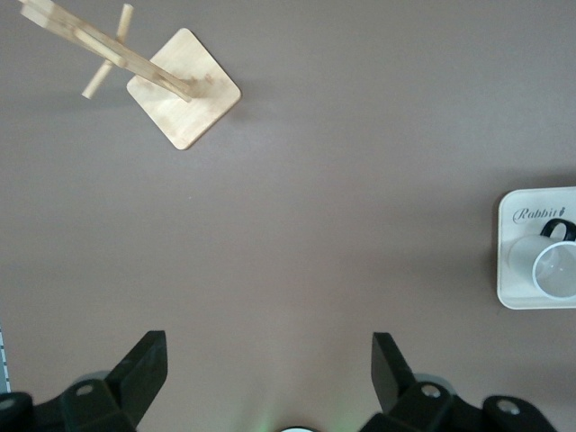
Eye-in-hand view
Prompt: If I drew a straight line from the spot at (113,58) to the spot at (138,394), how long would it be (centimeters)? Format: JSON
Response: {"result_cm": 31.1}

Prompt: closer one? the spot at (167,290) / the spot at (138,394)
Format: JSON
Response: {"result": "spot at (138,394)"}

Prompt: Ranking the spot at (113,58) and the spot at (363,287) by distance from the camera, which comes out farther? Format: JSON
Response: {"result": "spot at (363,287)"}

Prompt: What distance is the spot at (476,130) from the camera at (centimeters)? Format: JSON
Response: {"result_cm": 61.3}

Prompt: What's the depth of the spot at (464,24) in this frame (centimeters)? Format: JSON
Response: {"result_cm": 59.0}

